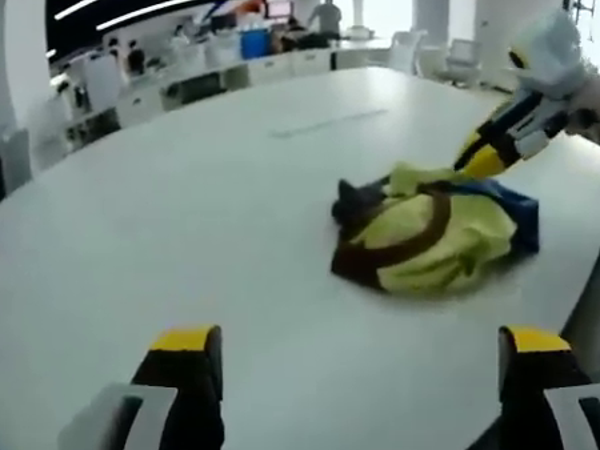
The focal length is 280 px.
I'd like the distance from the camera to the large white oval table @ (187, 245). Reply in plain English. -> The camera is separated from the large white oval table @ (187, 245) by 13.3 in.
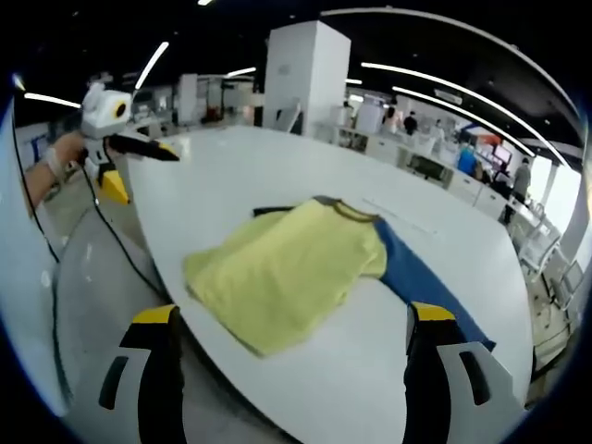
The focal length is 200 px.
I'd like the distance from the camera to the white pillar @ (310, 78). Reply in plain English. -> The camera is separated from the white pillar @ (310, 78) by 91.7 in.
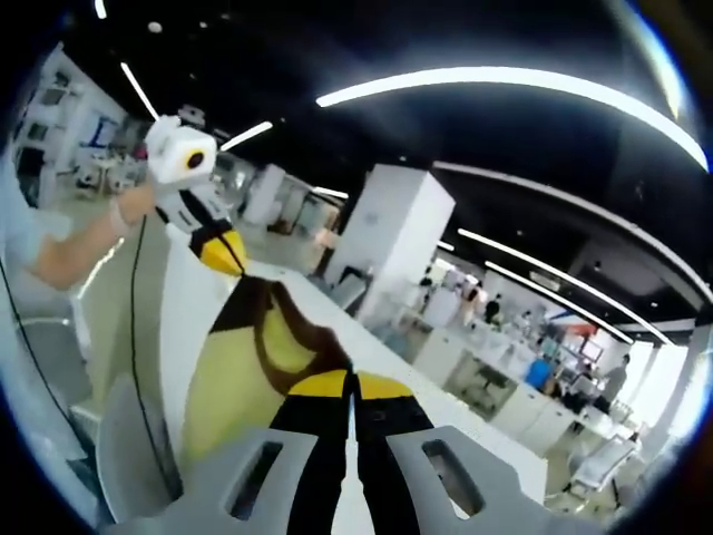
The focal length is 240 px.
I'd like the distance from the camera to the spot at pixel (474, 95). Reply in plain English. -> The camera is separated from the spot at pixel (474, 95) by 56.8 in.
